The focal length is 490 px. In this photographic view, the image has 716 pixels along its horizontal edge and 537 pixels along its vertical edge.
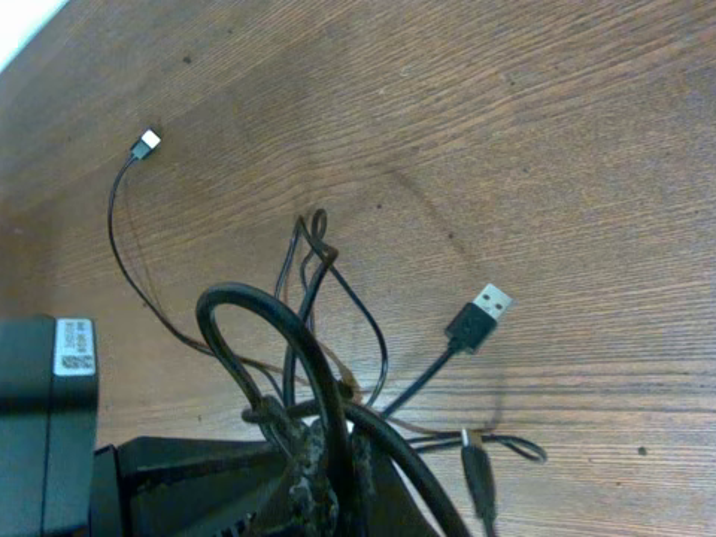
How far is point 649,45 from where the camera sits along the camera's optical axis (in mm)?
227

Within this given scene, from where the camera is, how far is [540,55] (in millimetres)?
251

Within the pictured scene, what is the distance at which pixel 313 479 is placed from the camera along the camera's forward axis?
0.068 metres

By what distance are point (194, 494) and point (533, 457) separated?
0.711 feet

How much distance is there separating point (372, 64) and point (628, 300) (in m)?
0.200

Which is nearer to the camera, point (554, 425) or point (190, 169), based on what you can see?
point (554, 425)

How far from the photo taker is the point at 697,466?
0.253m

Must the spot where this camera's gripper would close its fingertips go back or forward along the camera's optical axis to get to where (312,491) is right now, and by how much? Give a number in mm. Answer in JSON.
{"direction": "back", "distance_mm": 30}

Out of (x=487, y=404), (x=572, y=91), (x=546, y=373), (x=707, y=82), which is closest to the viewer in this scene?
(x=707, y=82)

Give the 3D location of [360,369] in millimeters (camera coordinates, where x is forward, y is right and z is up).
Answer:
(350, 1, -72)

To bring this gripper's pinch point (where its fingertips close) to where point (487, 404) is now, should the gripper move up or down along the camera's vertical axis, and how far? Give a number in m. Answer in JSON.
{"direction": "down", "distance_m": 0.051}

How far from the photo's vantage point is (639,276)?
249 mm

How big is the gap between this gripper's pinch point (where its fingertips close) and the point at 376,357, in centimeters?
24.8

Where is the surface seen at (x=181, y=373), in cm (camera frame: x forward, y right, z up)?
(45.9, -16.9, -10.1)

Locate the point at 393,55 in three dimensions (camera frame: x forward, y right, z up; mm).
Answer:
(291, 21, 128)

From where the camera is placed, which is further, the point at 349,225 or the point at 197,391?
the point at 197,391

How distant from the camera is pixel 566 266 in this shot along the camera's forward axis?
0.265m

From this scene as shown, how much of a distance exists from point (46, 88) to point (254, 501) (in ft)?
1.651

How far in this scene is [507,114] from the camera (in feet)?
0.870

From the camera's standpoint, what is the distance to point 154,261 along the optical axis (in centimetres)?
44.6

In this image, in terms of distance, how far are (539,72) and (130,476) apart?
0.852ft

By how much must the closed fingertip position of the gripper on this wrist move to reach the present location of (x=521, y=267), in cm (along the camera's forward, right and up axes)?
(18.3, 9.5, 3.5)

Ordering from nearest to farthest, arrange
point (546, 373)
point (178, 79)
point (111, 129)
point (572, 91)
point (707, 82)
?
1. point (707, 82)
2. point (572, 91)
3. point (546, 373)
4. point (178, 79)
5. point (111, 129)

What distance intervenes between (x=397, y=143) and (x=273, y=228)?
0.119 m

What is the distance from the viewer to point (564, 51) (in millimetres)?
245

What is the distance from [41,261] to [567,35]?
1.903 ft

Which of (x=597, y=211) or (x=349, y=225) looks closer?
(x=597, y=211)
